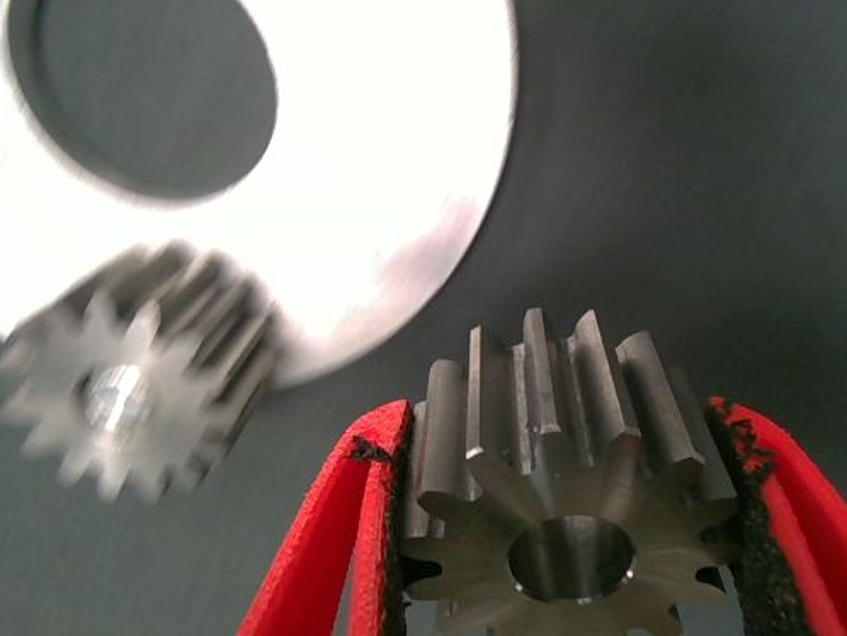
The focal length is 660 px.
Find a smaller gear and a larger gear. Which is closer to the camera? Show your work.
Smaller gear: pixel (140, 373), depth ≈ 11.8 cm
Larger gear: pixel (570, 494), depth ≈ 7.6 cm
Compare the depths: 7.6 < 11.8
Closer: larger gear
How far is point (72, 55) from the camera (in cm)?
13.0
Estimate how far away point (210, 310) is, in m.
0.13
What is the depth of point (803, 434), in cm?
16.2
